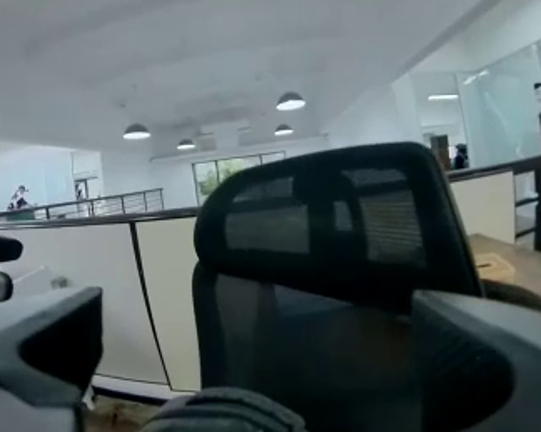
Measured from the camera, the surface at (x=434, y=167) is 183 mm away.
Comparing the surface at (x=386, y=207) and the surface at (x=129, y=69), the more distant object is the surface at (x=129, y=69).
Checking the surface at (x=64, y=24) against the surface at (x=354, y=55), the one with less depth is the surface at (x=64, y=24).
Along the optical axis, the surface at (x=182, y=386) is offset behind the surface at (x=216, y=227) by 799 mm.
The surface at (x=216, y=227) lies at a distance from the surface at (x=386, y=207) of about 231 mm.
